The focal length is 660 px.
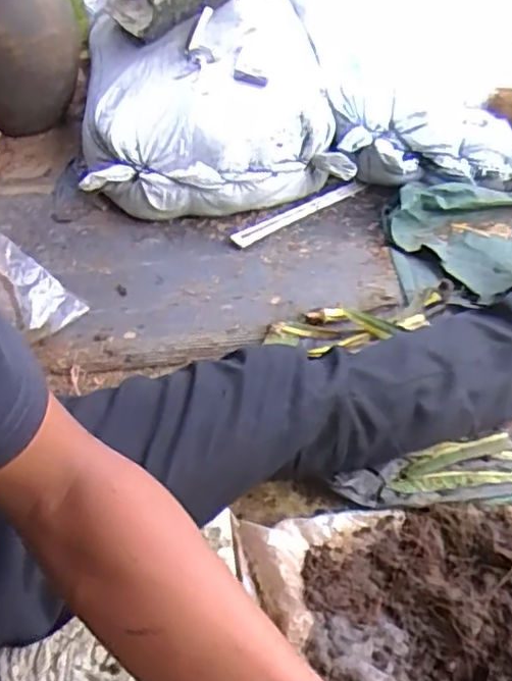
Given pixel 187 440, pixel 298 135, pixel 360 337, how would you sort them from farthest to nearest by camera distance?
pixel 298 135
pixel 360 337
pixel 187 440

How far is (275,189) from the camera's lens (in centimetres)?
104.9

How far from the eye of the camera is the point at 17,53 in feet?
3.596

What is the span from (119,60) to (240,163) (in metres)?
0.322

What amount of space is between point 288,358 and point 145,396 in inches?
6.04

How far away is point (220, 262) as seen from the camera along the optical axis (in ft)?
3.263

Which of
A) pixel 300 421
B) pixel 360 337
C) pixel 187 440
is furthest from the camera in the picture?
pixel 360 337

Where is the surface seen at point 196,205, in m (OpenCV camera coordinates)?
(-0.095, -0.216, 1.041)

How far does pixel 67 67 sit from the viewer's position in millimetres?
1118

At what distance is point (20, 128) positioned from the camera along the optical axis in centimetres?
120.1

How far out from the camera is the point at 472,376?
0.746 meters

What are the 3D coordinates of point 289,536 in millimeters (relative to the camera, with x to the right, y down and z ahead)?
(34, 199, 677)

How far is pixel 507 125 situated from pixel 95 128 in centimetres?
67.1

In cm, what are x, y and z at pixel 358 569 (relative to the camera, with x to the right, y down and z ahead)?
(10.1, 22.6, 65.9)

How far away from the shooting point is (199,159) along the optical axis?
1.012 meters

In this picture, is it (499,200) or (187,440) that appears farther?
(499,200)

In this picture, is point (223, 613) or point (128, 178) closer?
point (223, 613)

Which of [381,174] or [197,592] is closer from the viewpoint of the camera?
[197,592]

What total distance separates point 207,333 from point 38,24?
640mm

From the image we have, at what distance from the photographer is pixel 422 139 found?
3.476 feet

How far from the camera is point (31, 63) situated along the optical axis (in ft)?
3.633

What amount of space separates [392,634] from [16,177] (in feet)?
3.234

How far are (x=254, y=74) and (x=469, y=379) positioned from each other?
23.95 inches
